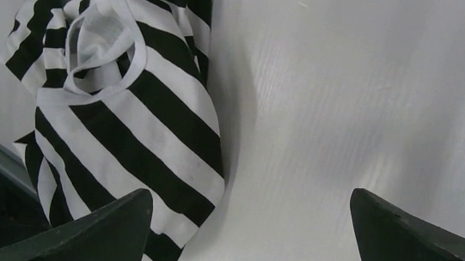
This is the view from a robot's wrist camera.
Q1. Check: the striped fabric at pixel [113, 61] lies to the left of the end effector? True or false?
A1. true

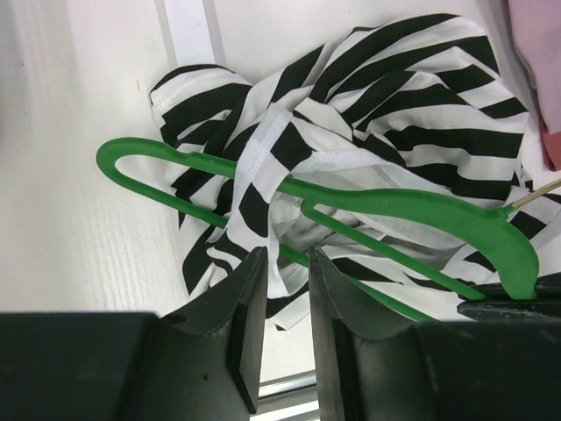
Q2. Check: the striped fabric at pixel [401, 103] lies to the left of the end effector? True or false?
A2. false

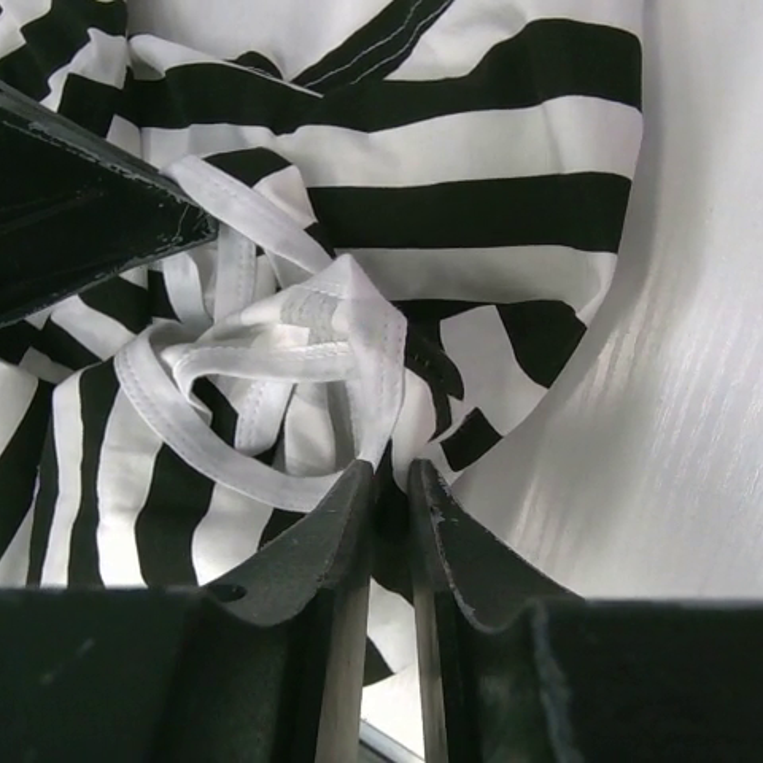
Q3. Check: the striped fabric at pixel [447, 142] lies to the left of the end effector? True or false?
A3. false

